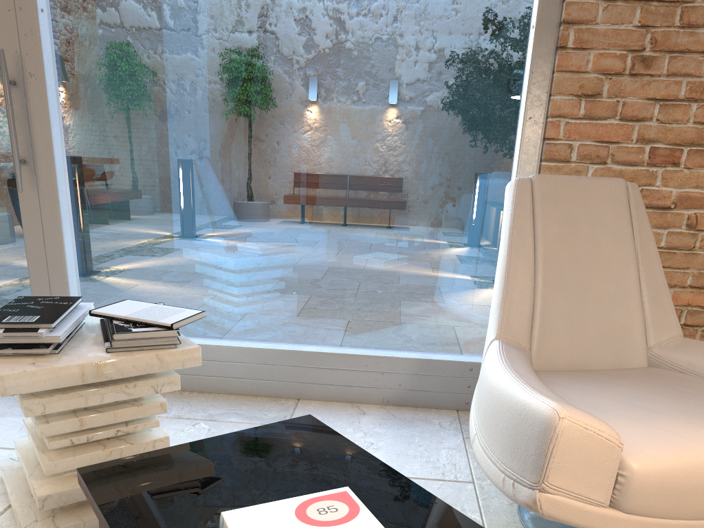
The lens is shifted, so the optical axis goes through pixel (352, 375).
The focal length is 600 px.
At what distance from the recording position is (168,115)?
2.37 metres

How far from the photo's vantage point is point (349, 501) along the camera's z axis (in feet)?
3.68

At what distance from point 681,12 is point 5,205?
2.69 meters

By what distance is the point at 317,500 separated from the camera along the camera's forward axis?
3.68 feet

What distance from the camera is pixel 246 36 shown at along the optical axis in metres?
2.25

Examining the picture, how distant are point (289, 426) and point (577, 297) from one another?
103 centimetres

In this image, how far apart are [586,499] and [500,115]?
62.5 inches

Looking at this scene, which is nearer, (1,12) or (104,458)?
(104,458)

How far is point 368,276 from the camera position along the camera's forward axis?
8.25ft

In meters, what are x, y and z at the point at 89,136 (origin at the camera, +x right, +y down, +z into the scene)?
(-1.06, -0.96, 2.42)

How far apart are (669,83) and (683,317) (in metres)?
0.87

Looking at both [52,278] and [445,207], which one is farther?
[52,278]

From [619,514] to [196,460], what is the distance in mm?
958

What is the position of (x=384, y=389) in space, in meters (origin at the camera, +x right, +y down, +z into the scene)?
(0.14, 0.06, 2.61)

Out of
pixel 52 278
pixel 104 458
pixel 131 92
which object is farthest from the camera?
pixel 52 278

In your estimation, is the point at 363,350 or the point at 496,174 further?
the point at 363,350

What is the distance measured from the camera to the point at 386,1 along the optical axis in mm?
2181

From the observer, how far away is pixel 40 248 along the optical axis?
2520mm

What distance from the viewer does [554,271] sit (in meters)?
1.90

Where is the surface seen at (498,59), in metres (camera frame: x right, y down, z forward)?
(0.54, -1.17, 2.21)

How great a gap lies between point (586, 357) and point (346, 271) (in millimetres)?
1041

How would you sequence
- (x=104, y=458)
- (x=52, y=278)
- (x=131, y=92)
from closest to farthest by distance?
(x=104, y=458) < (x=131, y=92) < (x=52, y=278)

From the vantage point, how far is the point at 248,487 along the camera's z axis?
49.7 inches
